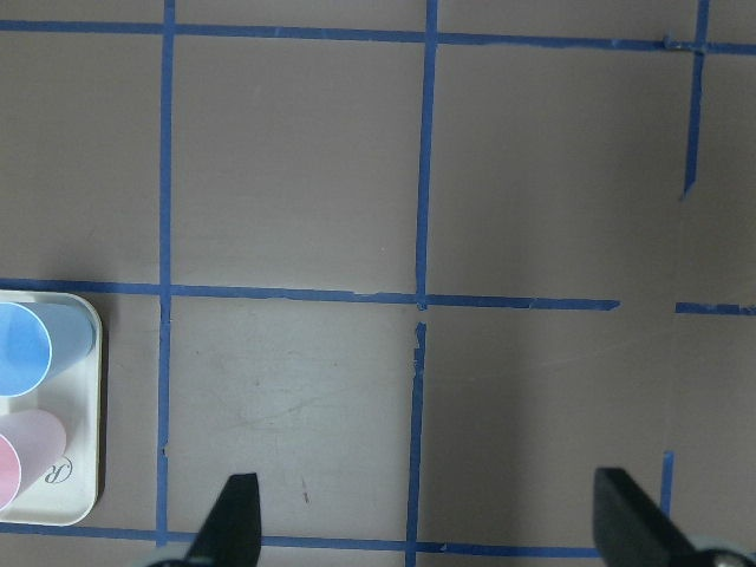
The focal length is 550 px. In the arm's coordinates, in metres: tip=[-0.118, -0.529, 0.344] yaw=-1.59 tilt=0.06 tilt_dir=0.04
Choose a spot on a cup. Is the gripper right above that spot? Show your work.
Cup: at (43, 353)
Spot straight below the gripper: (399, 325)
Gap right in the picture ≈ -0.308 m
Gap up in the picture ≈ -0.012 m
Picture right, in the arm's axes = (cos(yaw), sin(yaw)) = (cos(-1.59), sin(-1.59)) = (-0.019, -1.000)
Picture up, in the arm's axes = (-sin(yaw), cos(yaw)) = (1.000, -0.019)
Move = gap right · picture right + gap up · picture up = -0.308 · (-0.019, -1.000) + (-0.012) · (1.000, -0.019) = (-0.006, 0.308) m
Goal = tip + move = (-0.118, -0.529) + (-0.006, 0.308) = (-0.124, -0.221) m
Length of the move = √((-0.006)² + 0.308²) = 0.308 m
Lined up (within 0.02 m)? 0.308 ≥ 0.02, so no
